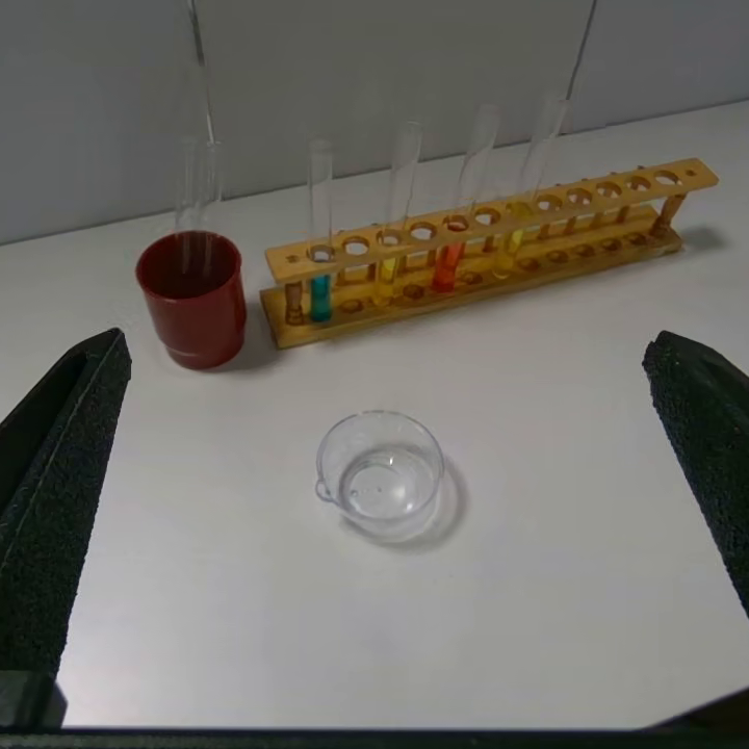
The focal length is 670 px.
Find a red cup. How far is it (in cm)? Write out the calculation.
Location: (203, 329)
Edge pixels: (185, 233), (198, 368)
Size in the image = √((198 - 185)² + (368 - 233)²) = 136 px
True size ≈ 11.0 cm
Depth = focal length · true size / size in the image = 670 · 11.0 / 136 = 54.2 cm
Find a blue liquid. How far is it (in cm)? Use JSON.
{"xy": [319, 313], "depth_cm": 57.5}
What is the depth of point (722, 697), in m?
0.40
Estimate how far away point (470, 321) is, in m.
0.59
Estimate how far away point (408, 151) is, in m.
0.71
